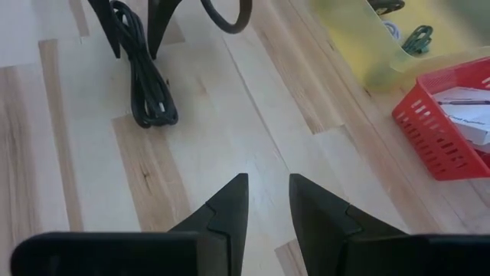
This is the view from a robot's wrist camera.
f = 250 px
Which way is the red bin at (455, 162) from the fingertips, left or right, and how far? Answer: Right: 19.3 centimetres.
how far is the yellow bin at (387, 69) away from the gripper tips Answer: Roughly 23.3 centimetres.
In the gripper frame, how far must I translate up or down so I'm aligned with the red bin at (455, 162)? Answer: Down: 4.9 centimetres.
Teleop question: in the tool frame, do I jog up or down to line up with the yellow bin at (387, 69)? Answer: Up.
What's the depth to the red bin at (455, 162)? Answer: Roughly 24.0 centimetres.
